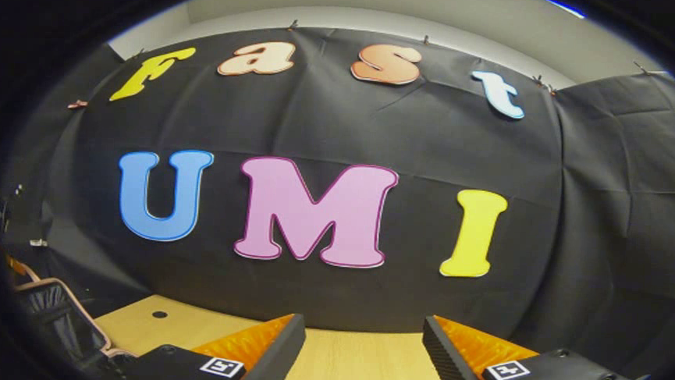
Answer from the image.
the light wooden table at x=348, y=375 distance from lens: 385 millimetres
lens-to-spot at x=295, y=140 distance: 558 millimetres
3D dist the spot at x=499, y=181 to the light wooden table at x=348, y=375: 722 millimetres
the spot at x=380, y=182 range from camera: 556 millimetres
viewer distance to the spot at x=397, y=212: 557 millimetres
